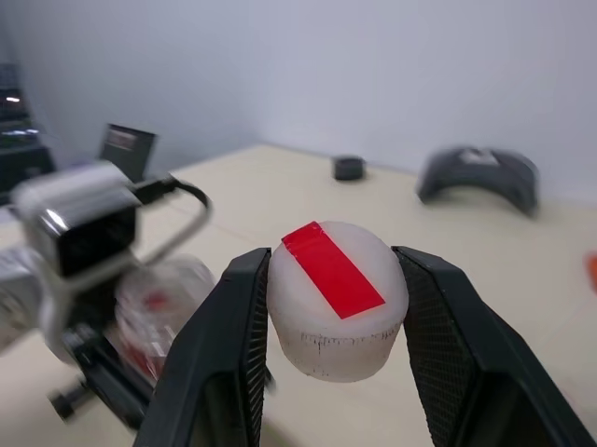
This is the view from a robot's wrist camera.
the cap at <336, 295> observed depth: 81 mm.
the spot at pixel <453, 333> observed depth: 64 mm.
the spot at pixel <56, 272> observed depth: 172 mm.
the spot at pixel <363, 180> observed depth: 710 mm.
the spot at pixel <129, 331> observed depth: 176 mm.
the spot at pixel <83, 367> observed depth: 169 mm.
